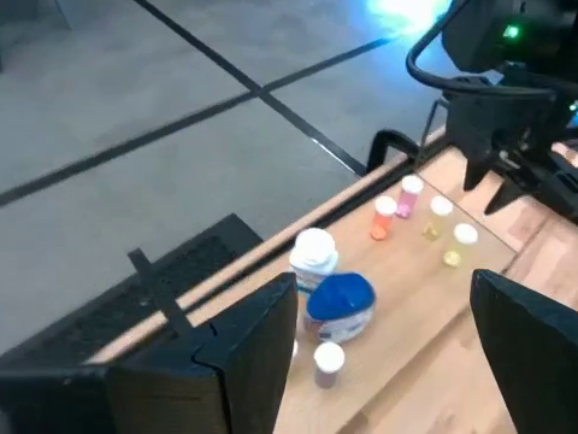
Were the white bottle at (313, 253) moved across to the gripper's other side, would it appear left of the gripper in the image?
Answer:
no
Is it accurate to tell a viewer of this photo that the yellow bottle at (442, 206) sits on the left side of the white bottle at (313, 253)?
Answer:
no
